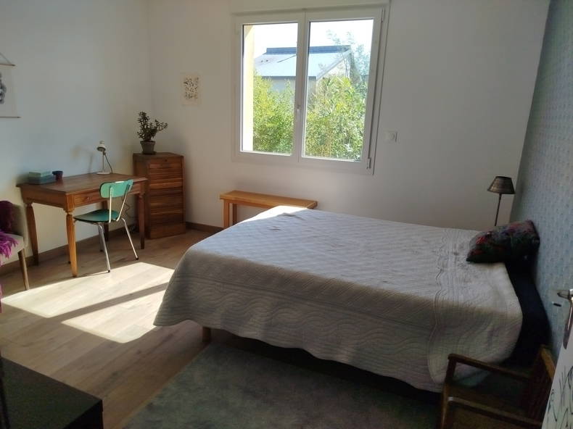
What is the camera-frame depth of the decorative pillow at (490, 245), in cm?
271.2
